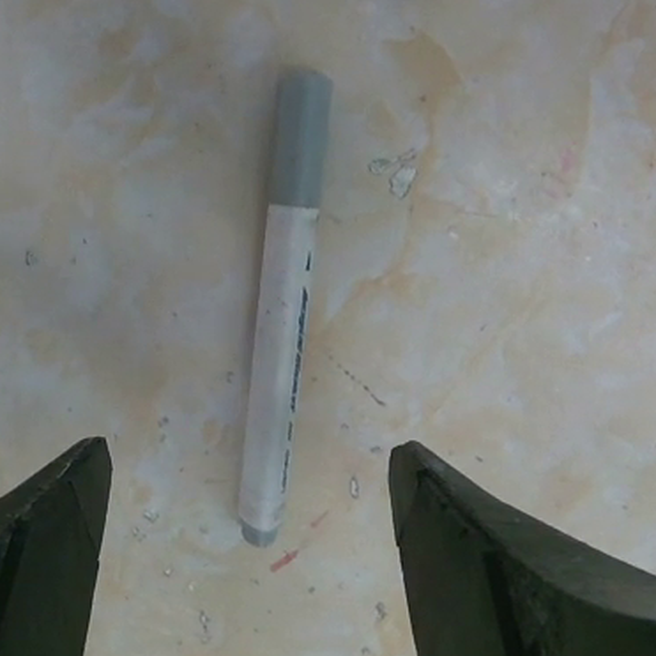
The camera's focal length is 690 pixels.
Length of the small grey pen cap (longest side)? I need it in millimetres.
31 mm.
What's the grasp width for the small grey pen cap? I need it in millimetres.
13 mm.
